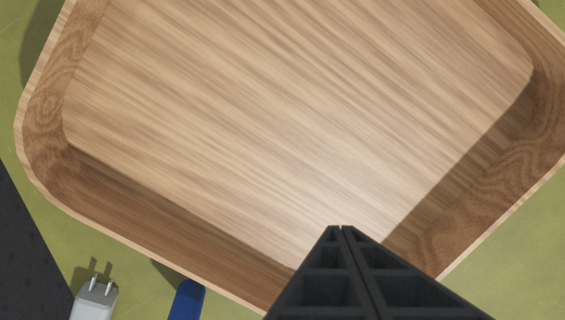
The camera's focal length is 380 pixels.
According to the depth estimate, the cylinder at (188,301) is 29.1 centimeters from the camera.
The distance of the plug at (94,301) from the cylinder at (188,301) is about 7.4 centimeters.
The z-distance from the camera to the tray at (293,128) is 26.4 centimeters.
